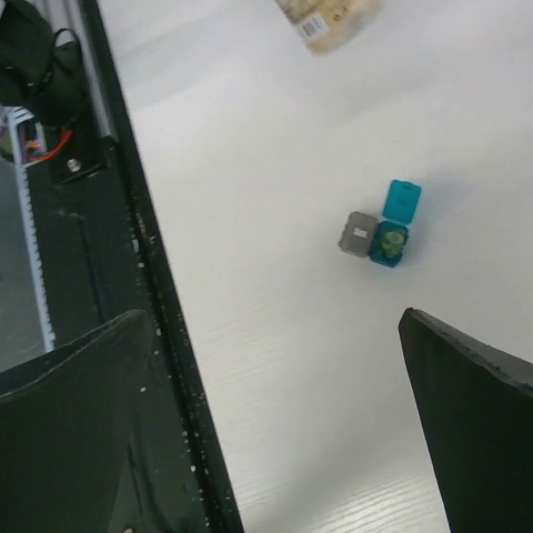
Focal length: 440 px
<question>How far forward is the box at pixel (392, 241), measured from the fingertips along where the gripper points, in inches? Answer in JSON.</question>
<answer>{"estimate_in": 7.5}</answer>
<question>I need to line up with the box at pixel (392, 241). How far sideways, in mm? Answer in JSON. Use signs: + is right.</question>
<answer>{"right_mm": 106}</answer>
